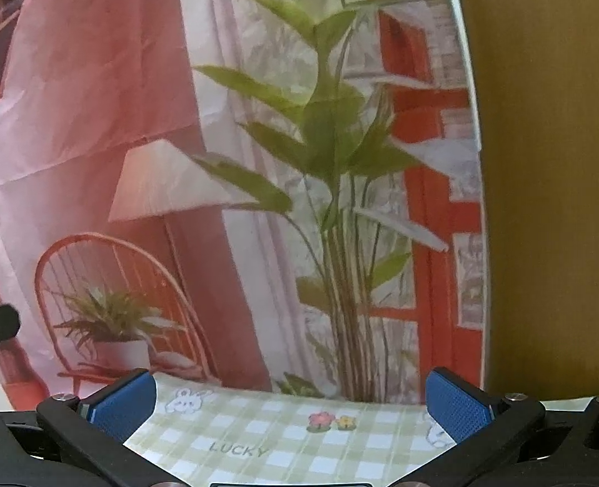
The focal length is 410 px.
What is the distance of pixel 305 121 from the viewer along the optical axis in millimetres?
585

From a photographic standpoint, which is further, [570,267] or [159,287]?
[159,287]

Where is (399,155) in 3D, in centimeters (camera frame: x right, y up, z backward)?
(14.0, 12.5, -56.5)

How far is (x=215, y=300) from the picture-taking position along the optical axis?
2.410 feet

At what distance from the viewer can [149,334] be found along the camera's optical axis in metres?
0.812

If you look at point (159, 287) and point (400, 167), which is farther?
point (159, 287)

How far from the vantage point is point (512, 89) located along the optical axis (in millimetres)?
538

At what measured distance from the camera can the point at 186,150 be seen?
0.638 metres

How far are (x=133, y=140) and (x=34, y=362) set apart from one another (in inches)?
27.27

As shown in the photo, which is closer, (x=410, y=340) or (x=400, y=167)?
(x=400, y=167)

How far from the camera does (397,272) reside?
62.0 cm

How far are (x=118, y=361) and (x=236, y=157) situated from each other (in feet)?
1.867

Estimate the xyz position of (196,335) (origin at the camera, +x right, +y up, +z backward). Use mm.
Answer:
(-201, -179, -785)

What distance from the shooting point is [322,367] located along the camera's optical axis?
2.388ft

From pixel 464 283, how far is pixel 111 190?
0.614m

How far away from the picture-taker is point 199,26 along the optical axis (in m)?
0.571

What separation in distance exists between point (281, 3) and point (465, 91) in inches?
11.35
